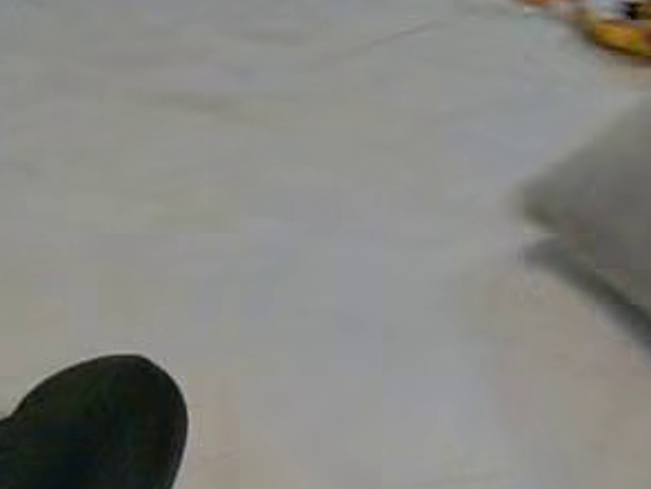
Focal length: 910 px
**farther from camera: the spot at pixel (x=416, y=330) or the spot at pixel (x=567, y=27)?**
The spot at pixel (x=567, y=27).

**So is the spot at pixel (x=585, y=172) further from the camera than 0.2 m, would you say?**
Yep.

**The spot at pixel (x=354, y=187) or the spot at pixel (x=78, y=5): which one is nearer the camera?**
The spot at pixel (x=354, y=187).

**Give the depth of the spot at pixel (x=267, y=294) relative to the camera. Round it.**
About 0.51 m.

**i need the depth for the spot at pixel (x=265, y=456)
Round it.**
About 0.40 m.

